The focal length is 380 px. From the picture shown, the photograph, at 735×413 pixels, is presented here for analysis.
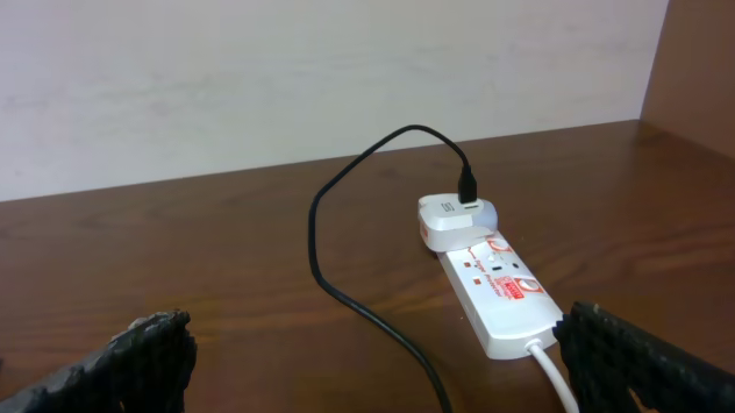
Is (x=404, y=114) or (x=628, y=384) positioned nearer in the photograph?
(x=628, y=384)

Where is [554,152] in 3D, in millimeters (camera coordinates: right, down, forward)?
(276, -79, 559)

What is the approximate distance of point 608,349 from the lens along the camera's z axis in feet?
0.248

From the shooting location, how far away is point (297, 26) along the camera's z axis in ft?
1.674

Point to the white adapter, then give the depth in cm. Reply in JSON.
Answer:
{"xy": [455, 219], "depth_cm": 33.6}

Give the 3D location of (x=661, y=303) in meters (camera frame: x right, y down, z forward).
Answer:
(0.239, 0.079, 0.306)

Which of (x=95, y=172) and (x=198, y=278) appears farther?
(x=95, y=172)

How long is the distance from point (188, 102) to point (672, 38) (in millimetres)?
710

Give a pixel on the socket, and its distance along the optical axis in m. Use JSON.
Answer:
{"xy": [497, 283], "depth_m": 0.305}

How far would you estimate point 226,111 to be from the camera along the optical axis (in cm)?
55.5

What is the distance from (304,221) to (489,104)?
350 mm

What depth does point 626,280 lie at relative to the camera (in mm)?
331

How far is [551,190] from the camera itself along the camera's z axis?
1.542ft

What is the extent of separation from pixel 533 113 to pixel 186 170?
0.563 metres

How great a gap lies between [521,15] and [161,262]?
0.573m

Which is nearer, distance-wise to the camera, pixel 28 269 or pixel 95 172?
pixel 28 269

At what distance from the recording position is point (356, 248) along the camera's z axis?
1.329 ft

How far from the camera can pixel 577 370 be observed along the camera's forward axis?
83 mm

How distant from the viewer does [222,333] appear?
320 millimetres
